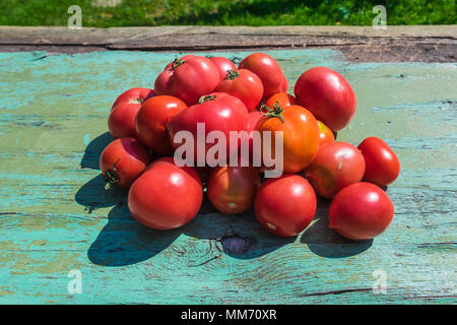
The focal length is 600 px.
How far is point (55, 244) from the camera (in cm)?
60.6
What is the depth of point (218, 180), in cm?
59.5
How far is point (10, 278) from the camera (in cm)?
57.3
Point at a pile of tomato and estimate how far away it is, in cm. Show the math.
Pixel: (248, 181)
Endpoints: (108, 126), (398, 171)
Size in the image = √((398 - 108)² + (171 - 126)²) = 293 px
Real size ≈ 30.0 cm
Depth = focal length × real size / size in the image = 600 × 30.0 / 293 = 61.4 cm
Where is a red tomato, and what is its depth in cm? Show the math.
Pixel: (211, 118)
Endpoints: (169, 131), (247, 110)
Size in the image = √((247 - 169)² + (131 - 110)²) = 81 px
Real size ≈ 8.0 cm
Depth = focal length × real size / size in the image = 600 × 8.0 / 81 = 59.3 cm
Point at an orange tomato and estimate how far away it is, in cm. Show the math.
Pixel: (291, 135)
Endpoints: (277, 105), (306, 166)
Size in the image = √((306 - 277)² + (166 - 105)²) = 68 px
Real size ≈ 6.5 cm
Depth = focal length × real size / size in the image = 600 × 6.5 / 68 = 57.4 cm
